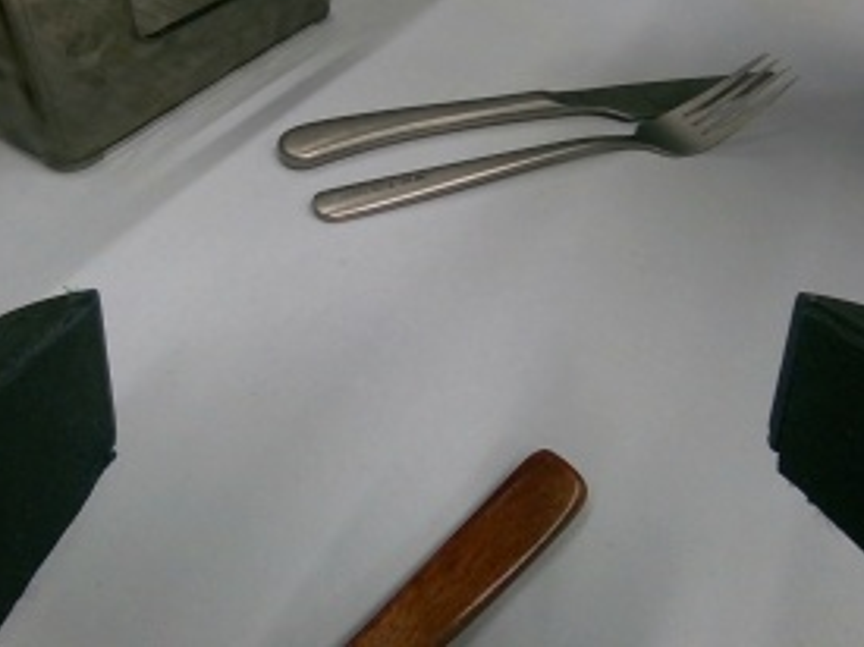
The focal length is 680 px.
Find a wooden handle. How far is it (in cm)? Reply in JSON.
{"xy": [510, 529], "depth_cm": 14.5}
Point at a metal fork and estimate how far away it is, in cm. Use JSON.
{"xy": [711, 117], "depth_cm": 27.4}
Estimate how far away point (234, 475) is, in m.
0.154
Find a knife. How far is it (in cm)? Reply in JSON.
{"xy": [328, 139], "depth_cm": 23.5}
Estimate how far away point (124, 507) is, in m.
0.146
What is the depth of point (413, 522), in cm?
15.0
